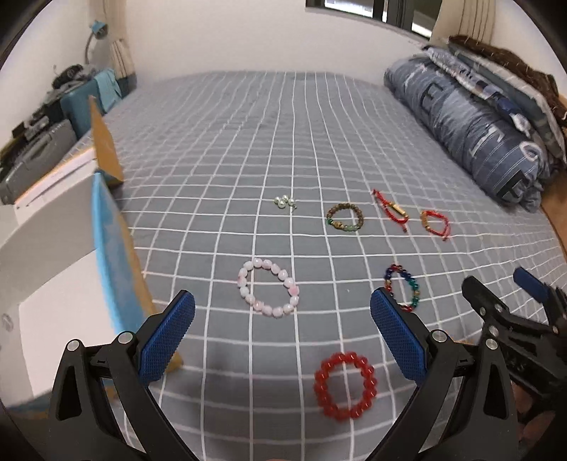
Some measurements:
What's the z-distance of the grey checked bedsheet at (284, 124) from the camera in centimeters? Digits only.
57.7
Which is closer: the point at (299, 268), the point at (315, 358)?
point at (315, 358)
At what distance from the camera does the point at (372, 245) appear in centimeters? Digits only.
29.6
